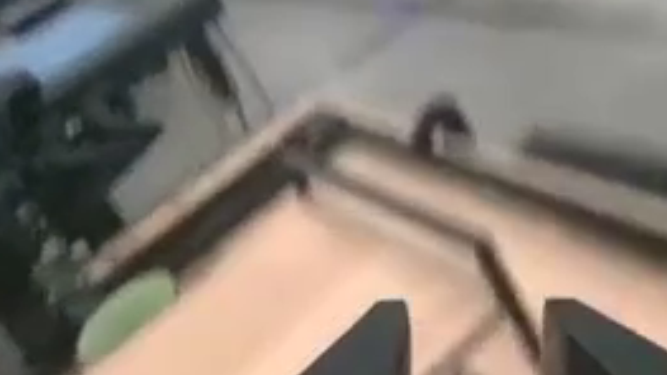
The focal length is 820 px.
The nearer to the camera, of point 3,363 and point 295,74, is point 3,363.
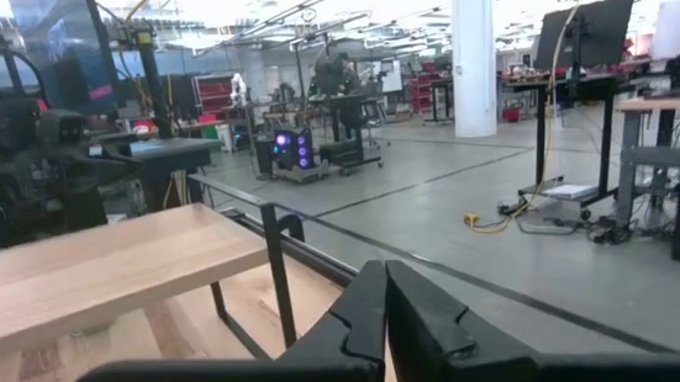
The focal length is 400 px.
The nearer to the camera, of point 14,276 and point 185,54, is point 14,276.
